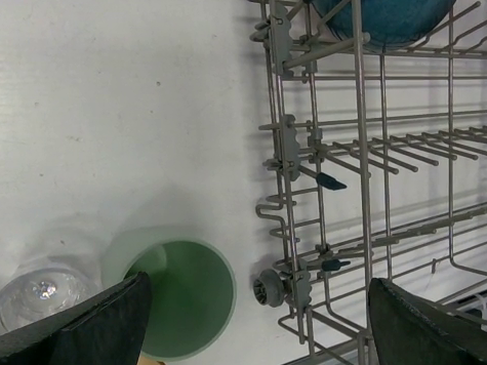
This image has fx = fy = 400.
**Question:** Measured against the pale green cup, does the blue bowl at (x=400, y=15) sit left or right in the frame?
**Answer:** right

**Question:** quick one: in the image, would the pale green cup go down or up to get to the blue bowl at (x=400, y=15)?
**Answer:** up

**Question:** Would going 1 in forward leave the gripper's fingertips short of the pale green cup?
**Answer:** yes

